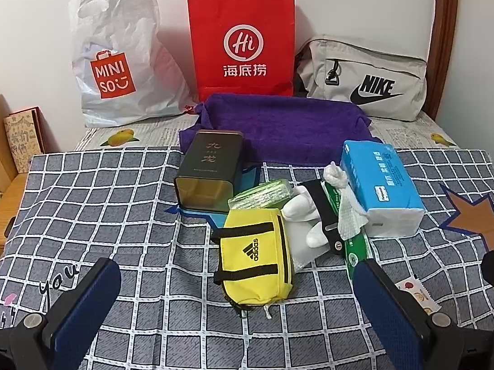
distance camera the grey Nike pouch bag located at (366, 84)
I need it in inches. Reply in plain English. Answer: Along the camera's viewing axis, the grey Nike pouch bag located at (366, 84) is 22.4 in out.
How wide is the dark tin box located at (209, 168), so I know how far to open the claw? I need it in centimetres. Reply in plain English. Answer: The true width of the dark tin box located at (209, 168) is 8.1 cm.
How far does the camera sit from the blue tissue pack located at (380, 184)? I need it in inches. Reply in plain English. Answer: Seen from the camera, the blue tissue pack located at (380, 184) lies at a depth of 13.1 in.
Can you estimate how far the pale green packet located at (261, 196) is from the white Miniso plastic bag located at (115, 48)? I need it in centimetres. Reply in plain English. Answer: The straight-line distance between the white Miniso plastic bag located at (115, 48) and the pale green packet located at (261, 196) is 40.4 cm.
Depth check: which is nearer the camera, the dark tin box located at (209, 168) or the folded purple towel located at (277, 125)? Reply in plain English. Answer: Of the dark tin box located at (209, 168) and the folded purple towel located at (277, 125), the camera is closer to the dark tin box.
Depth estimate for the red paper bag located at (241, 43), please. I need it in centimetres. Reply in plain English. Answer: The red paper bag located at (241, 43) lies at roughly 55.0 cm from the camera.
